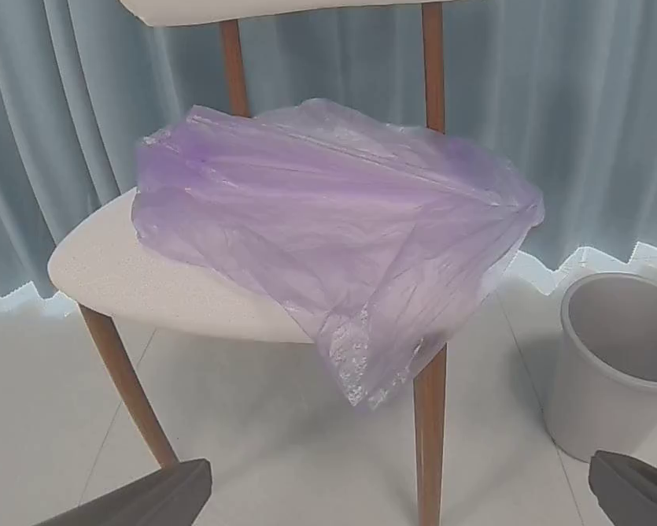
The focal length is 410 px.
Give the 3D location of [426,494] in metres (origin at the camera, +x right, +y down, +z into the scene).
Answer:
(0.104, 0.260, 0.408)

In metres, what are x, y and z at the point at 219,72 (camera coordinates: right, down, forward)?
(-0.210, -0.353, 0.720)

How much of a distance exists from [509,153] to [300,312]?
2.250 ft

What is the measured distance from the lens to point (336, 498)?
0.562 metres

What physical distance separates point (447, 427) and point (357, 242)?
1.571ft

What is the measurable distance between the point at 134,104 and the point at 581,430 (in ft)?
3.164

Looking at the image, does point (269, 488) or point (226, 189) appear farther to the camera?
point (269, 488)

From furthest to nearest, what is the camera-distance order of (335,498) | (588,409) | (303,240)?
(335,498) → (588,409) → (303,240)

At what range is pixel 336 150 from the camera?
38.5 centimetres

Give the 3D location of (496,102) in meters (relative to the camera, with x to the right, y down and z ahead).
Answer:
(0.299, -0.294, 0.667)

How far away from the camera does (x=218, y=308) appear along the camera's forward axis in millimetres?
287

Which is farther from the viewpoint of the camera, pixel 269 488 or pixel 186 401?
pixel 186 401

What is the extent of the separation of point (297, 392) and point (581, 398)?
48.6 cm

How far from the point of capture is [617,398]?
40.9 cm

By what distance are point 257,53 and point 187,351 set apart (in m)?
0.611

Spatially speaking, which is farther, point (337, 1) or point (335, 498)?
point (335, 498)

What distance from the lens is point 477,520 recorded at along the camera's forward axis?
497 mm

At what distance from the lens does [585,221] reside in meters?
0.894

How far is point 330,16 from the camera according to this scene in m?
0.683

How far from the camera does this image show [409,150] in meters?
0.420

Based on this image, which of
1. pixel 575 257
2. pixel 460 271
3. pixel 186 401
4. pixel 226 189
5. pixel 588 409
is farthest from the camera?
pixel 575 257

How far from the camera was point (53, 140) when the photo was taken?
31.25 inches

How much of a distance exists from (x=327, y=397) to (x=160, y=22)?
2.127 feet
